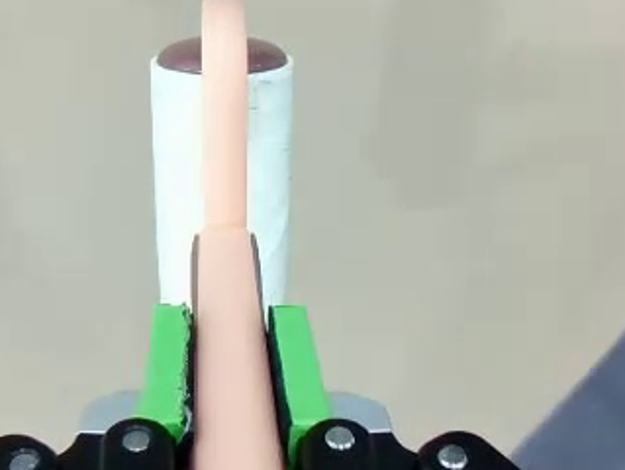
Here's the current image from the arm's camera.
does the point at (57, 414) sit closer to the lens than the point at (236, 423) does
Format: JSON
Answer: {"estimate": false}
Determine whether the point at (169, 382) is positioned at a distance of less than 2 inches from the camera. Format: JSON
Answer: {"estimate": false}
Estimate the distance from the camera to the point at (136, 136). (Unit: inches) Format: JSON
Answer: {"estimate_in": 16.4}
